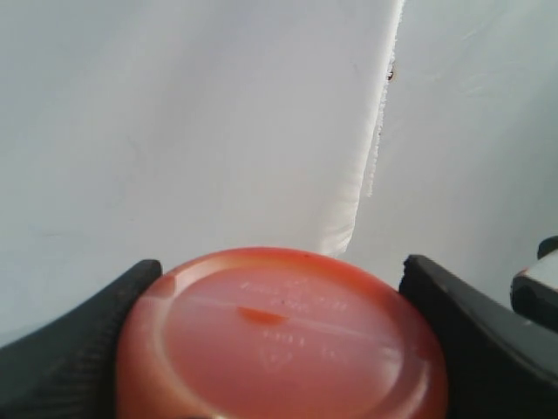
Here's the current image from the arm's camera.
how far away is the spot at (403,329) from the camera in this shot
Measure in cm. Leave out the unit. 10.0
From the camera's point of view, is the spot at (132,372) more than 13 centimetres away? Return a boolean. False
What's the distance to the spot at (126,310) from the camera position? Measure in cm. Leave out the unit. 9.6
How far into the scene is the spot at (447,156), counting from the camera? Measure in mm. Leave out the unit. 622
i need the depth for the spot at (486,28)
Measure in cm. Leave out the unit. 55.0
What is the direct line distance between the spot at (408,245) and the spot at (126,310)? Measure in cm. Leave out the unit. 62.4
